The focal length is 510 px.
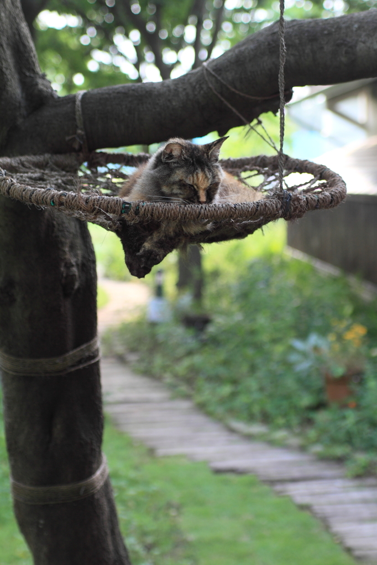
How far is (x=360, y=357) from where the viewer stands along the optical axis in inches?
219

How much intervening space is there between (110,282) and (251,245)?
13.7 feet

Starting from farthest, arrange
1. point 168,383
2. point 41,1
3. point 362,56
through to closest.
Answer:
point 168,383
point 41,1
point 362,56

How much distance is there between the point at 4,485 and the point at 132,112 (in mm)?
3208

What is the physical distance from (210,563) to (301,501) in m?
1.09

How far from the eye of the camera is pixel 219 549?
143 inches

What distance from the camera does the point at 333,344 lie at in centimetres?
570

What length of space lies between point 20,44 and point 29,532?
2.13 meters

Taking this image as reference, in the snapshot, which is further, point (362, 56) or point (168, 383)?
point (168, 383)

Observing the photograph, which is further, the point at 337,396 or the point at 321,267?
the point at 321,267

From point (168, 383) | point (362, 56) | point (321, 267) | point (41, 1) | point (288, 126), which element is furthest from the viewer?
point (288, 126)

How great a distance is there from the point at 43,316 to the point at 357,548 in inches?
114

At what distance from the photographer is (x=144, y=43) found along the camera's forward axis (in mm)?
7258

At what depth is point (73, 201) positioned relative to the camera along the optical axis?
5.09 ft

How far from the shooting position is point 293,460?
4910 mm

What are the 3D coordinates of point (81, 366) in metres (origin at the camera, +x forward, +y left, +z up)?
(2.28, 0.48, -0.38)

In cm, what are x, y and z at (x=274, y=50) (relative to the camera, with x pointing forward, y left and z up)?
(200, -34, 91)

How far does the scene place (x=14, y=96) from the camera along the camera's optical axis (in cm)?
216

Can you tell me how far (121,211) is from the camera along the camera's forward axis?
1.55 meters

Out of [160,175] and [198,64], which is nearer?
[160,175]

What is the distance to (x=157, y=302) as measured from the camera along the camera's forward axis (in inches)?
353

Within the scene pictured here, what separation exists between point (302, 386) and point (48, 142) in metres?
4.47

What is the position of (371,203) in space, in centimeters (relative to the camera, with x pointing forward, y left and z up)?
(747, -267, 115)
